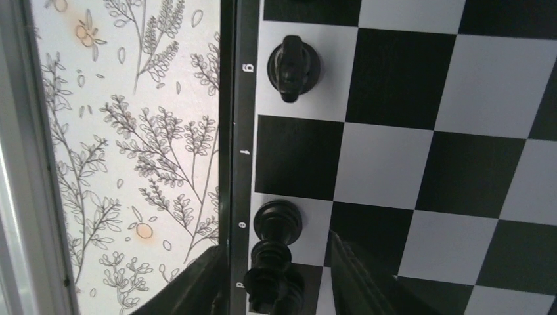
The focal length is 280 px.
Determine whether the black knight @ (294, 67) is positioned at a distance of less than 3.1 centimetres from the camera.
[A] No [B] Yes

A

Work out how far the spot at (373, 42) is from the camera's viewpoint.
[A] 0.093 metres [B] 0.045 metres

A

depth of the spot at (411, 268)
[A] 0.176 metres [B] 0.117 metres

B

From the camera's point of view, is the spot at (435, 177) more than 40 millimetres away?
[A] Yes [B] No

A

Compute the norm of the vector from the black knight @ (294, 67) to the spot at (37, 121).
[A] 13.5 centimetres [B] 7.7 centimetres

A

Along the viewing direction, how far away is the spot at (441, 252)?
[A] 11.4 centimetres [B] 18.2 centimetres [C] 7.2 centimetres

A

